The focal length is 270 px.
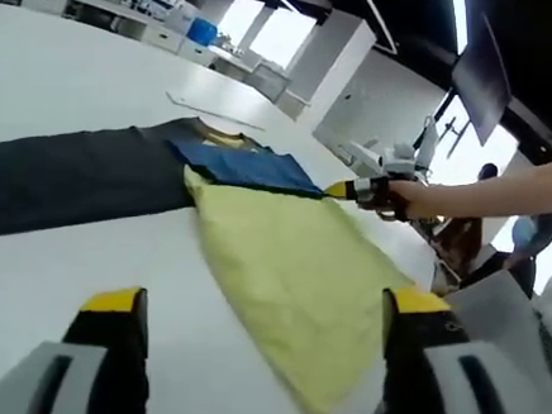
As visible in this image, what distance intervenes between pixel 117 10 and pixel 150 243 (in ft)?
8.407

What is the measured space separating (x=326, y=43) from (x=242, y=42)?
103.41 inches

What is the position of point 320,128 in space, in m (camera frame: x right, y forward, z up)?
(0.966, 5.428, 1.646)

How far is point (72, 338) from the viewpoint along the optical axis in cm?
6.1

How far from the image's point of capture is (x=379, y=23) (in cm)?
355.2

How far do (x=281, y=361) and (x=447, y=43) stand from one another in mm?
4546

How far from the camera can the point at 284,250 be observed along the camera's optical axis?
0.302 m

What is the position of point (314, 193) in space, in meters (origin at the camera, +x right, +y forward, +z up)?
(0.073, 0.498, 0.026)

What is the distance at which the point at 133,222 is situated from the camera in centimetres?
20.3

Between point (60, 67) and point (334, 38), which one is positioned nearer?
point (60, 67)

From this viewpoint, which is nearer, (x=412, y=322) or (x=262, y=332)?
(x=412, y=322)

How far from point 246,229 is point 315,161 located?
20.65 inches

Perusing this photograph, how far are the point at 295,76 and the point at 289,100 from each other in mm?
914

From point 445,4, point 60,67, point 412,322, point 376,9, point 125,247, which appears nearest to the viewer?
point 412,322

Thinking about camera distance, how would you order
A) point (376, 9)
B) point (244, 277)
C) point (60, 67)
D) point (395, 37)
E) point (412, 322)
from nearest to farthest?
point (412, 322) → point (244, 277) → point (60, 67) → point (376, 9) → point (395, 37)

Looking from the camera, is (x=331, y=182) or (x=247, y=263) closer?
(x=247, y=263)

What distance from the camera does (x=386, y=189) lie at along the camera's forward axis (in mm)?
465

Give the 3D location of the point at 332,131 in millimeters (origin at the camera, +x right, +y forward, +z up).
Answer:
(1192, 5336, 1567)

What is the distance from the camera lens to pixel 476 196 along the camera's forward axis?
1.266 ft

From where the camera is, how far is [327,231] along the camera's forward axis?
1.363 feet

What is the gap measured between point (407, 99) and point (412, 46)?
111.5 centimetres

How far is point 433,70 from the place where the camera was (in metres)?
3.930

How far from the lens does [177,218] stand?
0.243 meters
